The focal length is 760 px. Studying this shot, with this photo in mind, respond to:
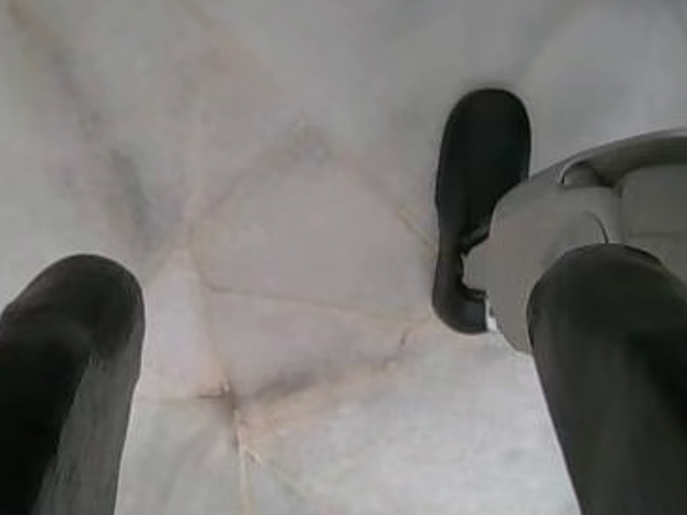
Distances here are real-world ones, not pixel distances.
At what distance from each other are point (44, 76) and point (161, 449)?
1.098ft

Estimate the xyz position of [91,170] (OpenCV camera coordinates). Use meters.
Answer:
(-0.206, -0.071, 0.607)

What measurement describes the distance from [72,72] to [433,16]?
288 millimetres

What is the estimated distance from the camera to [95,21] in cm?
58.1

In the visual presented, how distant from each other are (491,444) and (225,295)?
10.36 inches

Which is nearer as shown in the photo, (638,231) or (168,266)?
(638,231)

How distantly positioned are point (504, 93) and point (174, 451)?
412mm

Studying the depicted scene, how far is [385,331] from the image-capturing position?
64.3 centimetres

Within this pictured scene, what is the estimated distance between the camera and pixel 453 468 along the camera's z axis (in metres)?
0.668

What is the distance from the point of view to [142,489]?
66.8 centimetres

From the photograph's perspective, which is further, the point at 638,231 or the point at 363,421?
the point at 363,421

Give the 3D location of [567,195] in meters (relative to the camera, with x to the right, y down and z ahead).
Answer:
(0.097, -0.027, 0.338)

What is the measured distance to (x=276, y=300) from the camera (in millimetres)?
636

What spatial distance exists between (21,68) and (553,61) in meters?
0.421

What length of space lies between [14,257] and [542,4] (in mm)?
474

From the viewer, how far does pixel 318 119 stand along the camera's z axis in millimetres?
605

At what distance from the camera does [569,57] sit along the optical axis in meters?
0.603

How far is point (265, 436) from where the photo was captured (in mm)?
660

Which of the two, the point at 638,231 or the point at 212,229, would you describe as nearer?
the point at 638,231

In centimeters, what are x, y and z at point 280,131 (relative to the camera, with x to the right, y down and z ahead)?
(-5.0, -10.1, 60.6)

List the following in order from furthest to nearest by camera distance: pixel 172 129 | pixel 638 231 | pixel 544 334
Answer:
1. pixel 172 129
2. pixel 638 231
3. pixel 544 334

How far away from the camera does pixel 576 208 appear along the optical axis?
33.0cm

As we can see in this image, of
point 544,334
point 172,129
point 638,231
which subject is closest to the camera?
point 544,334
